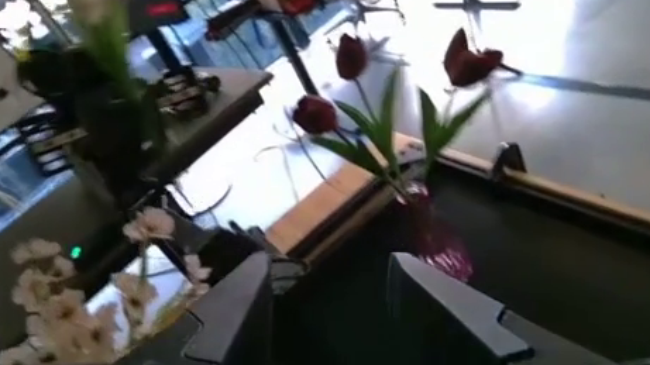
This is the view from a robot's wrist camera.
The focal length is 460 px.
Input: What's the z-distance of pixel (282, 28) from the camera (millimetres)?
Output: approx. 2593 mm
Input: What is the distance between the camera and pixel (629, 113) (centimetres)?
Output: approx. 194.3 cm
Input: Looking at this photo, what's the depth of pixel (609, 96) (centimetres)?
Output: approx. 207.7 cm
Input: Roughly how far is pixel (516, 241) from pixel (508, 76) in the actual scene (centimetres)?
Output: approx. 217.4 cm
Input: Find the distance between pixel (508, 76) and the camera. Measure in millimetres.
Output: approx. 2542 mm
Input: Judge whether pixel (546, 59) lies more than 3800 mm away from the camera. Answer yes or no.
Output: no
